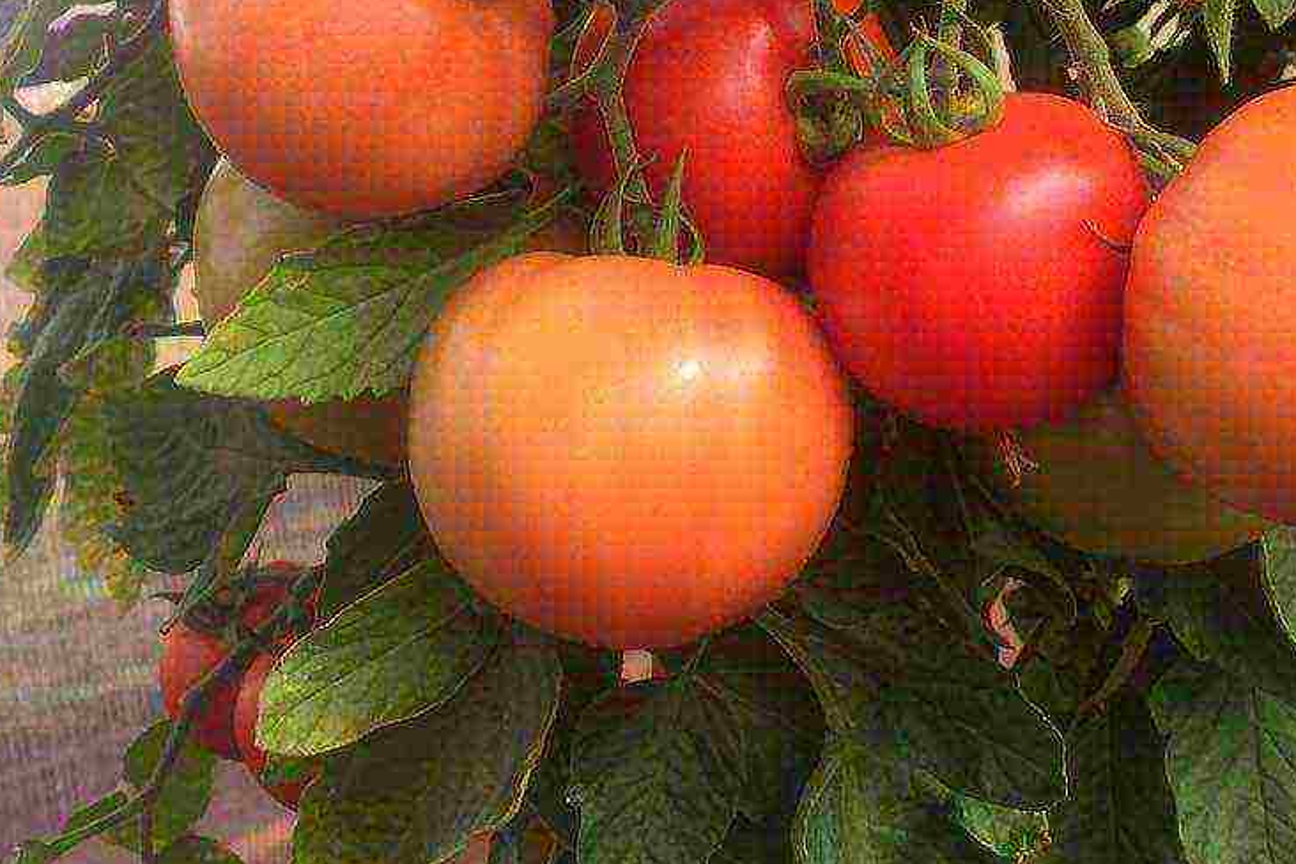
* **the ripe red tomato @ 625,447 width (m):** 0.074
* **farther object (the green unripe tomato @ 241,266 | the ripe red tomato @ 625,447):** green unripe tomato
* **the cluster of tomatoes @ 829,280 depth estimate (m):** 0.396
